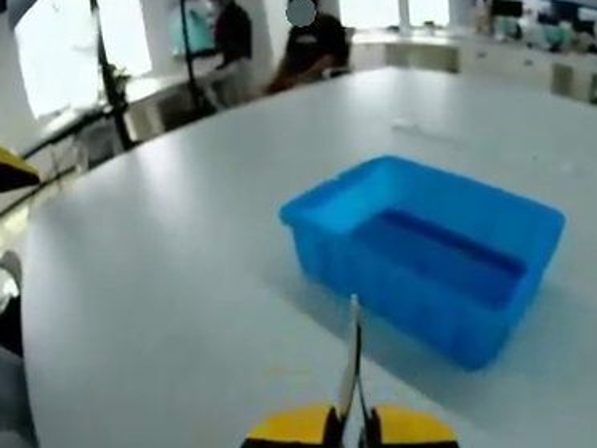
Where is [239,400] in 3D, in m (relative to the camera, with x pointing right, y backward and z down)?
(-0.037, -0.174, 0.101)

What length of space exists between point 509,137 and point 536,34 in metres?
4.966

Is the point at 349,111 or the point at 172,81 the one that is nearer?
the point at 349,111

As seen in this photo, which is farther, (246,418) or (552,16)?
(552,16)

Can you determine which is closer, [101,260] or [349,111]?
[101,260]

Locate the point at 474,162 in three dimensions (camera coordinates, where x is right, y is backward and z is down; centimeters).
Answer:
(21.6, -37.5, -7.9)

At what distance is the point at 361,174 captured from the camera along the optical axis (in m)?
0.279

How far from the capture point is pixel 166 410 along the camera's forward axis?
0.172 meters

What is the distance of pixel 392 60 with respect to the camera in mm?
2718

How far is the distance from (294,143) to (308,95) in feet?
1.151

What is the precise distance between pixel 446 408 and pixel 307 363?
8.5cm

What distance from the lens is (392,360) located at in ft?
0.589

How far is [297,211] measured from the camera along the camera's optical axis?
0.242 m

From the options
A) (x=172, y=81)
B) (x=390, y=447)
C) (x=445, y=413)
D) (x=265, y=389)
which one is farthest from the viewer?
(x=172, y=81)

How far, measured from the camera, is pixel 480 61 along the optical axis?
2.028 metres

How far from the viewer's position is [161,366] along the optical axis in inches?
7.91

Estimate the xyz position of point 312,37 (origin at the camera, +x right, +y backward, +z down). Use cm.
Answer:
(4.9, -192.6, -119.0)

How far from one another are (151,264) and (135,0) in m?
4.222

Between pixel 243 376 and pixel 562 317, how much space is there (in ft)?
0.704

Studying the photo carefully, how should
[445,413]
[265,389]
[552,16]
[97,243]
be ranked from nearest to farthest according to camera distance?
[445,413] < [265,389] < [97,243] < [552,16]

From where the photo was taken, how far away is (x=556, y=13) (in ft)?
10.141

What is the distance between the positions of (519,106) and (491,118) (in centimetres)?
14.5

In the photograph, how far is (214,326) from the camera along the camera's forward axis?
0.741ft
